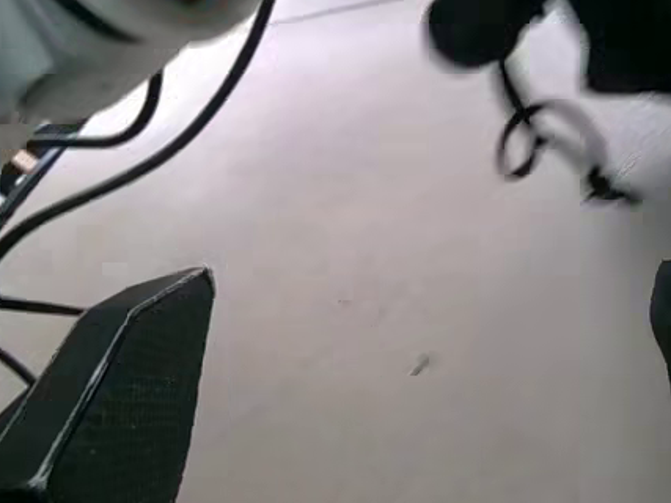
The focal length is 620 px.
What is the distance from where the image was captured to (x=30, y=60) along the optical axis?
0.184 meters

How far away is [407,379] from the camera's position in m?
0.211

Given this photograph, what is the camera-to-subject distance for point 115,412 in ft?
0.220

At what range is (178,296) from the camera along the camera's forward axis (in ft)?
0.283

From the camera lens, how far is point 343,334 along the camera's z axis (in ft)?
0.790

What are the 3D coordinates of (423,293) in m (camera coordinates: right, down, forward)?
(0.032, 0.015, 0.227)

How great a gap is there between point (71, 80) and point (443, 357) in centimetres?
14.7

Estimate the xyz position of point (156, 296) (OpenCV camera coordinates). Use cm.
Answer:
(-2.3, 0.6, 8.1)

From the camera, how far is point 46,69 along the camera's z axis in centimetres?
18.7

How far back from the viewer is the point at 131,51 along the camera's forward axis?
0.186 meters

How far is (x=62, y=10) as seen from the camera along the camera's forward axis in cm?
17.6

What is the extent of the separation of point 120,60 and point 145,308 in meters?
0.137

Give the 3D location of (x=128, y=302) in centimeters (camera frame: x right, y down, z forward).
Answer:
(-2.6, 0.6, 7.9)

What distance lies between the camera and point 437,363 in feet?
0.678
